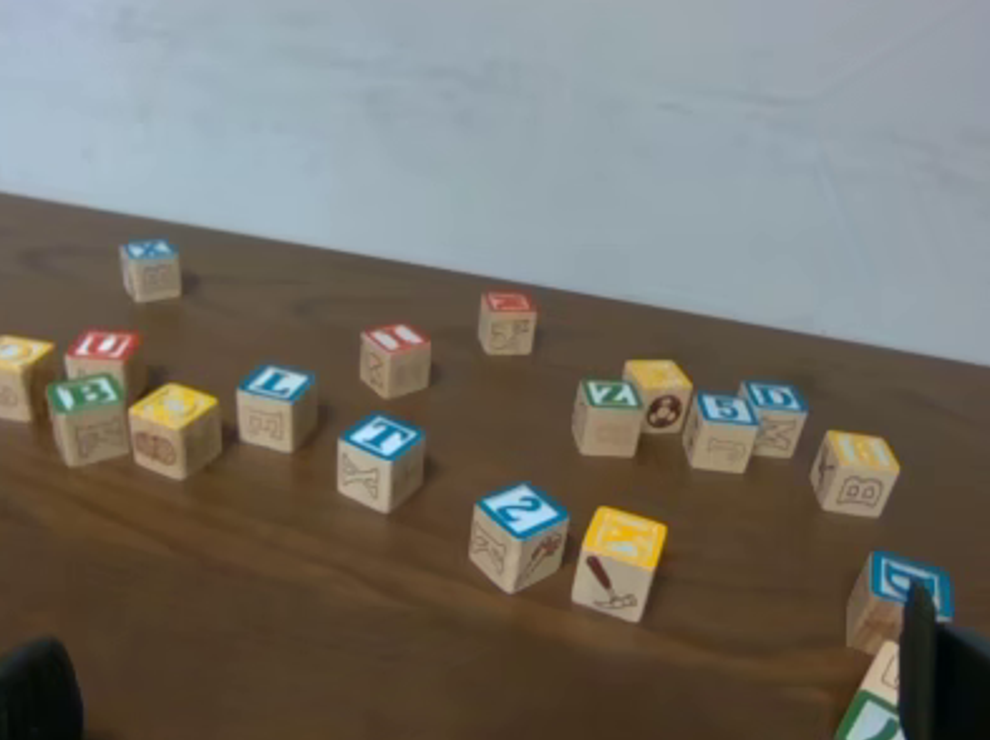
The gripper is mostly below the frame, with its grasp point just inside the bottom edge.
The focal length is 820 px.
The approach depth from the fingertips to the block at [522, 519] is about 21.7 centimetres.
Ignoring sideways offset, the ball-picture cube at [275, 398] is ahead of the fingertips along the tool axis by 28.8 centimetres.
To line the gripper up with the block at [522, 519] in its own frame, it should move 1.5 centimetres right and 10.9 centimetres down.
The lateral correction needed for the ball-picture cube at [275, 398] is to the left.
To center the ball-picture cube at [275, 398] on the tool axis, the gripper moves 10.2 centimetres left and 8.7 centimetres down.
